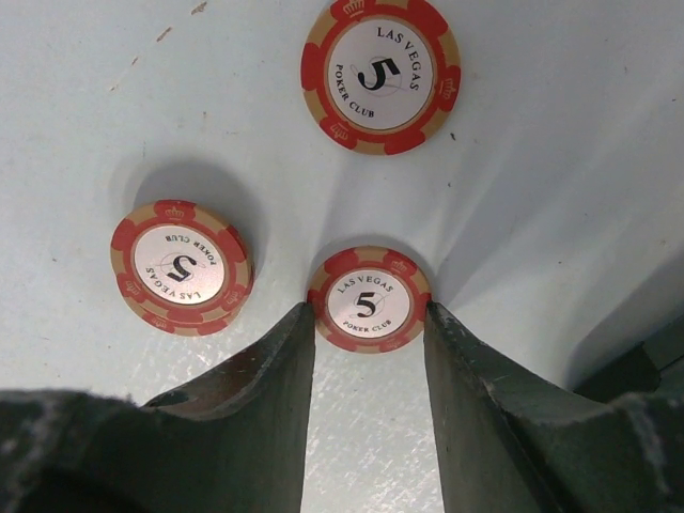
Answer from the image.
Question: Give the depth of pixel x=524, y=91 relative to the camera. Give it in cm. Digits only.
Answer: 12

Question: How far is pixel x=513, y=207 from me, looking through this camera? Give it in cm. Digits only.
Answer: 13

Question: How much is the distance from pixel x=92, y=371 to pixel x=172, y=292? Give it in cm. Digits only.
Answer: 6

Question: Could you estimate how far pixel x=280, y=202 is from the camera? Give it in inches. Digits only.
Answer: 5

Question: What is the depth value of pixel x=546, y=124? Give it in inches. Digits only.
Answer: 5

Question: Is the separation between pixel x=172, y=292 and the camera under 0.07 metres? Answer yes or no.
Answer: No.

